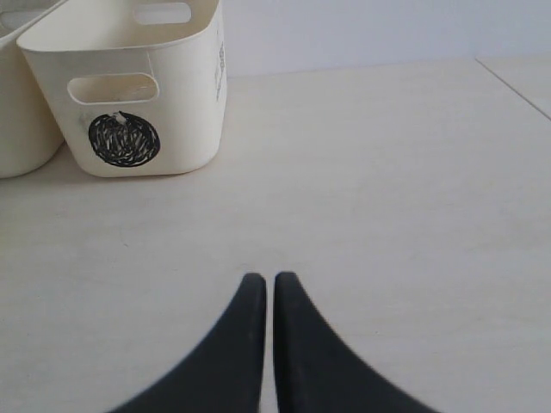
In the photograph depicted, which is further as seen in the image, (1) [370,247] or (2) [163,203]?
(2) [163,203]

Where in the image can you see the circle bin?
[129, 95]

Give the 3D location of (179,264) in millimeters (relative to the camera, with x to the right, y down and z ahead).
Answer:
(-79, 64, 353)

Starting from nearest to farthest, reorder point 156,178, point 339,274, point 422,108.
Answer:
point 339,274 < point 156,178 < point 422,108

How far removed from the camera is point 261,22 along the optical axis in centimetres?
62.0

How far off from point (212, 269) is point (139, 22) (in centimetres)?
40.1

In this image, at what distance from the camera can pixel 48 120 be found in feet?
1.539

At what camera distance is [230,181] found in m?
0.444

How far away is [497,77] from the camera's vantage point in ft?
2.014

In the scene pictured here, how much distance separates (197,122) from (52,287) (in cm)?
19.7

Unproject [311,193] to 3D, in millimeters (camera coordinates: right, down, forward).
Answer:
(37, 5, 420)

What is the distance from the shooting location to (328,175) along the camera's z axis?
0.443 m

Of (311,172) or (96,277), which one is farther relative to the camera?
(311,172)

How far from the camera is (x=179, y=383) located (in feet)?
0.216

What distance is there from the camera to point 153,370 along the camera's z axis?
279 millimetres

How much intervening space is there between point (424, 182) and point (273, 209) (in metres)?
0.154

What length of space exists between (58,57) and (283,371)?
366 millimetres

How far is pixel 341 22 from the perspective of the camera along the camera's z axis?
62.8 cm
